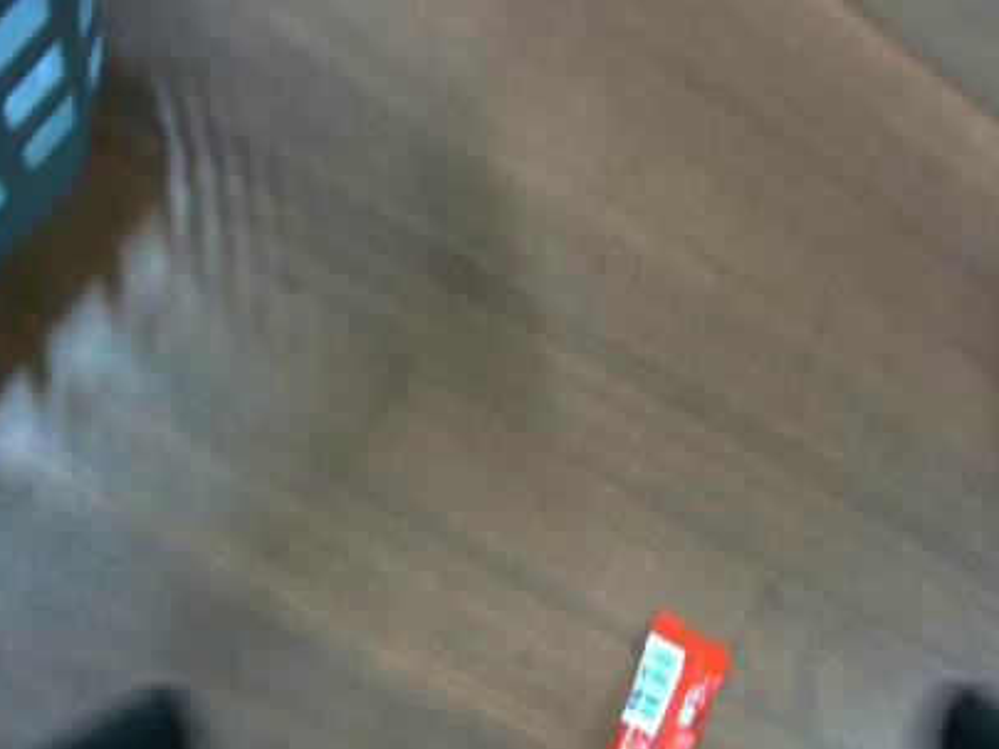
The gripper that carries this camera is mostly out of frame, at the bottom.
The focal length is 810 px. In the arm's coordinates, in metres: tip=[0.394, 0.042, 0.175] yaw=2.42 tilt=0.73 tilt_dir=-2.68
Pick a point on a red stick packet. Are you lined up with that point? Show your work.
Red stick packet: at (683, 663)
Where the gripper would land if lowered vertically: (388, 654)
Gap right in the picture ≈ 0.111 m
Gap up in the picture ≈ -0.005 m
Picture right, in the arm's axes = (cos(yaw), sin(yaw)) = (cos(2.42), sin(2.42)) = (-0.751, 0.661)
Picture up, in the arm's axes = (-sin(yaw), cos(yaw)) = (-0.661, -0.751)
Move = gap right × picture right + gap up × picture up = 0.111 × (-0.751, 0.661) + (-0.005) × (-0.661, -0.751) = (-0.080, 0.077) m
New position = tip + move = (0.394, 0.042) + (-0.080, 0.077) = (0.314, 0.119) m
Distance to move = √((-0.080)² + 0.077²) = 0.111 m
Lined up (within 0.02 m)? 0.111 ≥ 0.02, so no
